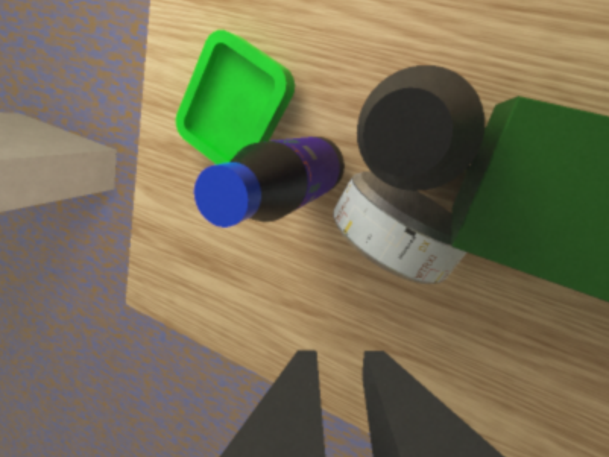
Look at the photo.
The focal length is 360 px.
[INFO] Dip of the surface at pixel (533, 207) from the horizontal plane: 0°
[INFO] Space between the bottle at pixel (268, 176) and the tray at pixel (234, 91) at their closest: 1 in
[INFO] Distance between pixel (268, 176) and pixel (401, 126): 3 in
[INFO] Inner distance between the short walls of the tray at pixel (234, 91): 3 in
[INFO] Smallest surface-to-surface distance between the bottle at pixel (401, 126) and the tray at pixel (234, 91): 3 in
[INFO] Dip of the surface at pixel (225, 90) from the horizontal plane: 0°
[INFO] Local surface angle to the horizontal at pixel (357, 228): 29°
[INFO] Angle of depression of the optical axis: 64°
